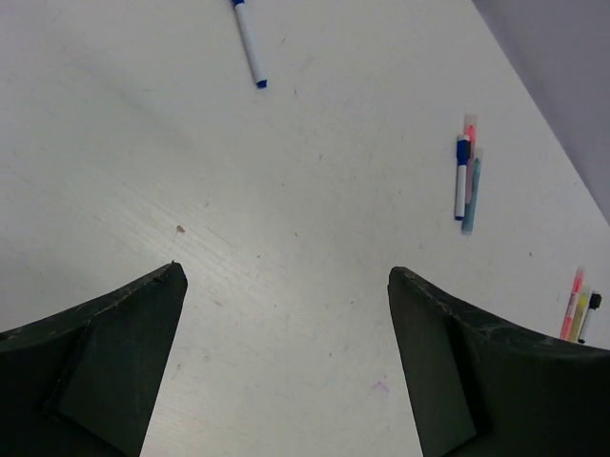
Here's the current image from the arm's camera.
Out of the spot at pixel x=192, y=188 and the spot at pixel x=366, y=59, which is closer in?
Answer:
The spot at pixel x=192, y=188.
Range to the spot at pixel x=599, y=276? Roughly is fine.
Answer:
0.70 metres.
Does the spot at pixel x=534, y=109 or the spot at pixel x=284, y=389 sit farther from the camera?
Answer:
The spot at pixel x=534, y=109.
